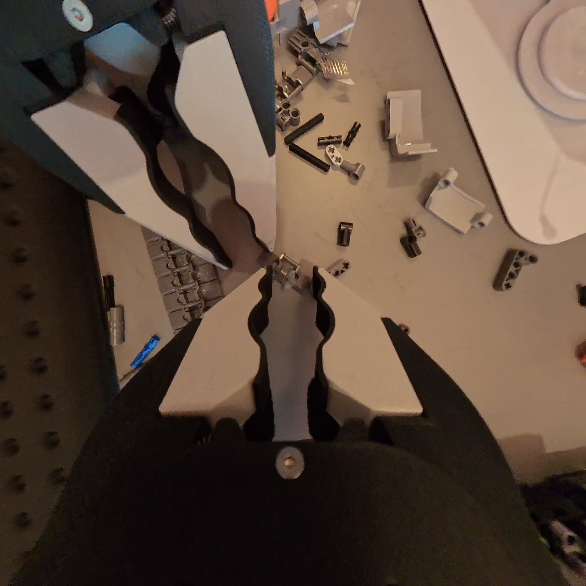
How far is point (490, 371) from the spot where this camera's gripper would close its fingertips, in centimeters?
15.5

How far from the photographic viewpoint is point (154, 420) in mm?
60

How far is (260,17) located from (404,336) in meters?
0.110

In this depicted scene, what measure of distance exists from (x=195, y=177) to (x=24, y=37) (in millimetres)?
104

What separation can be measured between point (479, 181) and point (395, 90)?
8.7 centimetres

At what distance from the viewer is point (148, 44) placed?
8.8 cm

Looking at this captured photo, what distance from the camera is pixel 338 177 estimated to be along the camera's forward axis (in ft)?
0.562

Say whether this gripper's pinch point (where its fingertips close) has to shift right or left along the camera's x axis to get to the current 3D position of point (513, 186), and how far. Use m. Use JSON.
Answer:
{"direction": "right", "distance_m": 0.152}

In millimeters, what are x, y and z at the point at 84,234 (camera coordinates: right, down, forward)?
(-135, -38, 159)

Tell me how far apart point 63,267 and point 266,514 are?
0.179 metres

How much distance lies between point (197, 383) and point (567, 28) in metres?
0.306

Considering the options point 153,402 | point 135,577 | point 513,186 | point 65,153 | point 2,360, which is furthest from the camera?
point 513,186

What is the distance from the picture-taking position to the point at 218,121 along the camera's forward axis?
0.092m

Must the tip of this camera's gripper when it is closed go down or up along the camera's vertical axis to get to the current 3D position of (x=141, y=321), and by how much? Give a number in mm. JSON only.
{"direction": "down", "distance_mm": 34}

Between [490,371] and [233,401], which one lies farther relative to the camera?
[490,371]

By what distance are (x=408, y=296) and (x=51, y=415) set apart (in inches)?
9.16

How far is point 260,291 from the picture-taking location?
11.1 centimetres

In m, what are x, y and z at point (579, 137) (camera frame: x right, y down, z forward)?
(0.200, -0.109, 0.172)

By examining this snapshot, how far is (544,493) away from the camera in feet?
0.498

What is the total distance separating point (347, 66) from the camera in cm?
17.2

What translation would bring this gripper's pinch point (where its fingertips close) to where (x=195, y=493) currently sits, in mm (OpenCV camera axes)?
(-18, 52, -107)

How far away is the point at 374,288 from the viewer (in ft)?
0.559

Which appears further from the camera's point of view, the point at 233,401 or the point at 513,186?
the point at 513,186

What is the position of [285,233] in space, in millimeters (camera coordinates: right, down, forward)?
(-5, -41, 170)

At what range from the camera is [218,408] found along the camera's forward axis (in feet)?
0.207

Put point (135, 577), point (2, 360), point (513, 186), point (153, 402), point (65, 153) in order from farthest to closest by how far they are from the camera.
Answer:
point (513, 186)
point (2, 360)
point (65, 153)
point (153, 402)
point (135, 577)

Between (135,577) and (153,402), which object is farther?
(153,402)
